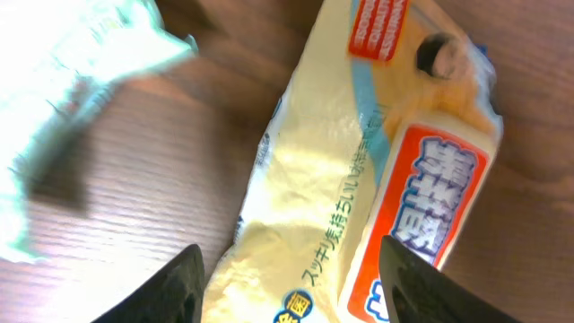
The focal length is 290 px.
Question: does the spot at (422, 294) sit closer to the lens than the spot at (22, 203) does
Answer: yes

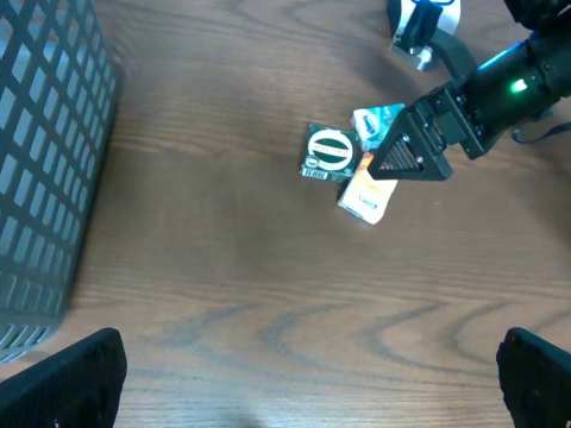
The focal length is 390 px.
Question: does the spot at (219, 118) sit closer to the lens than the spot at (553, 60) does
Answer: no

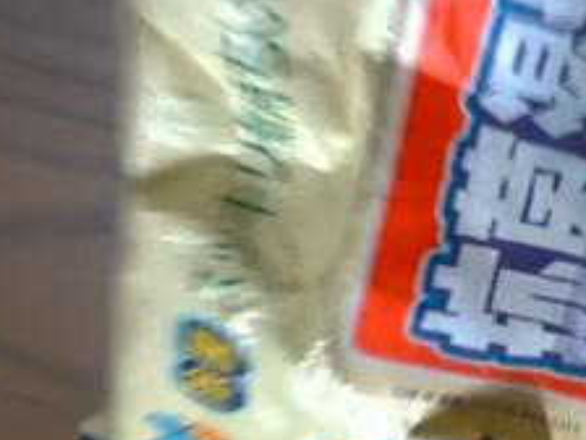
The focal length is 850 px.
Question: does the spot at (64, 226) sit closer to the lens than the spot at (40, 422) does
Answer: yes

